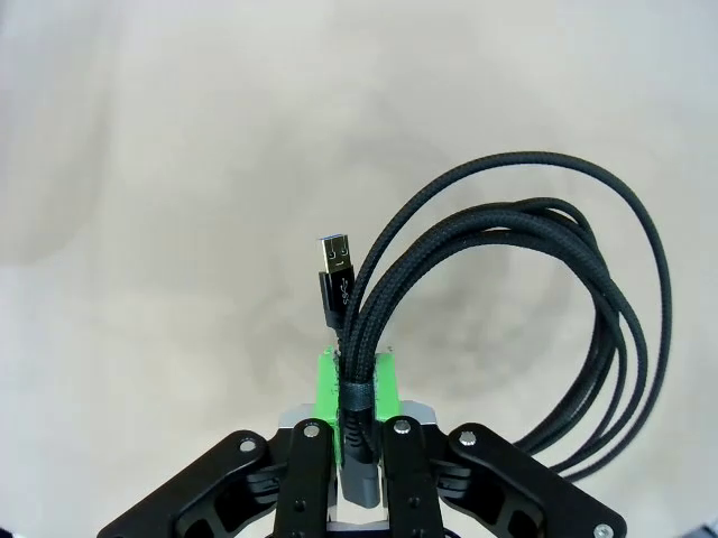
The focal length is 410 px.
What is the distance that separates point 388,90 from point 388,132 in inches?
0.90

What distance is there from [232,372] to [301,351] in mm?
40

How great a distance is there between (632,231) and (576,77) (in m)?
0.102

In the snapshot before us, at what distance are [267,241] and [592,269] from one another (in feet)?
0.493

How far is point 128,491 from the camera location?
0.719 feet

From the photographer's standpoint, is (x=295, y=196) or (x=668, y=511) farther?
(x=668, y=511)

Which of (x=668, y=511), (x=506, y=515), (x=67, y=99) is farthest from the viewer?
(x=668, y=511)

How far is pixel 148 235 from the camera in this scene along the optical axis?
195 millimetres

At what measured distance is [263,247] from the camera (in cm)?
20.2

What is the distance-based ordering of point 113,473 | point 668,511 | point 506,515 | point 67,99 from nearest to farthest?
point 506,515 < point 67,99 < point 113,473 < point 668,511

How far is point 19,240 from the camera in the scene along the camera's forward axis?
7.39 inches

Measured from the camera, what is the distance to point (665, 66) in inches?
7.89

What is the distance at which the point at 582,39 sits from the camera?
0.637 ft

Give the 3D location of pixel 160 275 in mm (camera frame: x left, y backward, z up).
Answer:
(104, -200, 1)

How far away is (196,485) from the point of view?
0.084 metres

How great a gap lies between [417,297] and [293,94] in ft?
0.403

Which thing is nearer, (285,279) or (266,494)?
(266,494)

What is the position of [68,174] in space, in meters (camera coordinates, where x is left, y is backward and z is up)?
(0.163, -0.185, 0.058)

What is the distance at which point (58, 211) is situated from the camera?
188 mm

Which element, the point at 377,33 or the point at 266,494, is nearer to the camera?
the point at 266,494

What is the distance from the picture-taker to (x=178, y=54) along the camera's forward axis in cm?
18.0

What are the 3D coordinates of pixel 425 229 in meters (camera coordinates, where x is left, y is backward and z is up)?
(-0.035, -0.207, 0.025)

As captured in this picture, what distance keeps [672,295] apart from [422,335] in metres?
0.190
